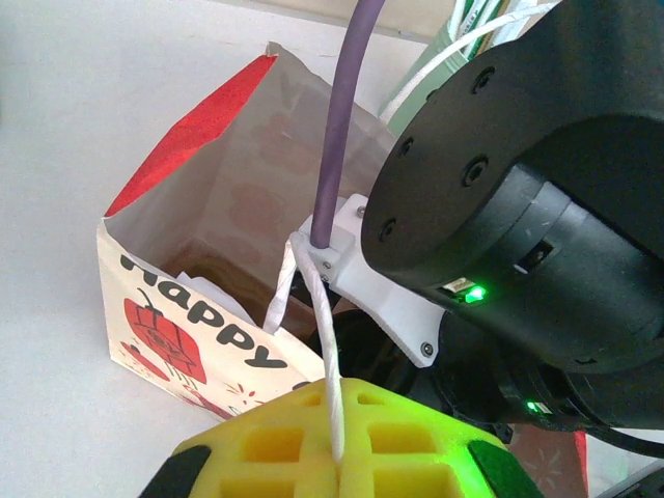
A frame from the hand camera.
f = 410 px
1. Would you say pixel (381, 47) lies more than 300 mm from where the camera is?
Yes
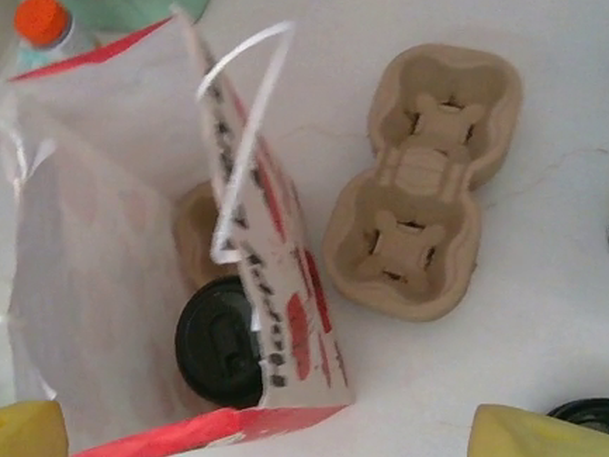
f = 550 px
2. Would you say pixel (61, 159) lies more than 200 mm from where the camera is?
Yes
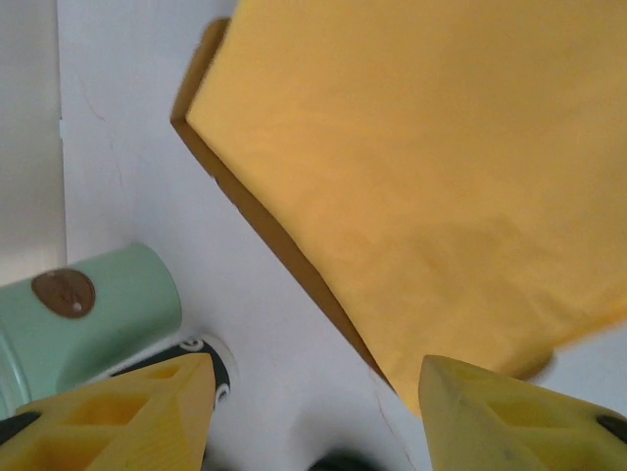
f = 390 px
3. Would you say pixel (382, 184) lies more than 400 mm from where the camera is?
No
